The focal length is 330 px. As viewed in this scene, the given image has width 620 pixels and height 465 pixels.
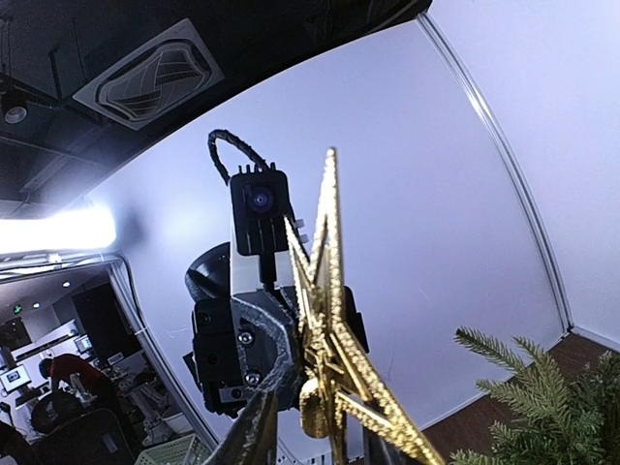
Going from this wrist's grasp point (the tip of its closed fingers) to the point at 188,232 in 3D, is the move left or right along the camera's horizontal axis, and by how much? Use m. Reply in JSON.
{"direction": "left", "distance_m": 0.297}

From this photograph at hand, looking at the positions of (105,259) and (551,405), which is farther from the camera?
(105,259)

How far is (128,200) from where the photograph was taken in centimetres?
73.1

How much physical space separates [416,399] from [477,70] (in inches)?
32.52

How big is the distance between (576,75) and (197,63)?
232.2cm

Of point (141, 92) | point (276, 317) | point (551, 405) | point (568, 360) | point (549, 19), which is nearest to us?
point (276, 317)

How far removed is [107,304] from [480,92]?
1141mm

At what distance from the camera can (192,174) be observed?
28.67 inches

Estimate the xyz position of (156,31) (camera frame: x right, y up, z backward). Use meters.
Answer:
(-0.963, 1.208, -1.585)

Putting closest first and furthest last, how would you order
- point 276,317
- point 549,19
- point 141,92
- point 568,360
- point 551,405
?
1. point 276,317
2. point 551,405
3. point 549,19
4. point 568,360
5. point 141,92

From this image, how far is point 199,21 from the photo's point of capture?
1.834m

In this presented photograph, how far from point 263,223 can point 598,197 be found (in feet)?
2.145

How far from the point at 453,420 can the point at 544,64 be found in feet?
2.600

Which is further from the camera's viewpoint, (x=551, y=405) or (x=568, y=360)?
(x=568, y=360)

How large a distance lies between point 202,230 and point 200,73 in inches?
78.62

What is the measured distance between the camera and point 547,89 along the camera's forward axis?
0.486 m

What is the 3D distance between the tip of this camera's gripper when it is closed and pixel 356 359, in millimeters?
24

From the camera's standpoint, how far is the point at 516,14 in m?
0.446

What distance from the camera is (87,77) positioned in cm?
160.4

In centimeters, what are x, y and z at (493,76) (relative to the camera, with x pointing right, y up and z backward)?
(40.8, 35.2, -61.8)

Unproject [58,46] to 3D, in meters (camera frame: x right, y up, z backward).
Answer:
(-1.584, 1.139, -1.372)

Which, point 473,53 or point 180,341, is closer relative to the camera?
point 473,53

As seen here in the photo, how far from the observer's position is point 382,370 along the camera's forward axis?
0.729 metres

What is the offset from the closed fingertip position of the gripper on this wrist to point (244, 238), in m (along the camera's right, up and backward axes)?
(-0.044, 0.049, -0.102)

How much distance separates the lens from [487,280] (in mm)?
721

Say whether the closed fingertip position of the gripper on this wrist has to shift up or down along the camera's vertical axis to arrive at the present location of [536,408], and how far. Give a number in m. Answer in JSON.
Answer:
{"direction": "down", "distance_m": 0.082}

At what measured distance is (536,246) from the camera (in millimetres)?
720
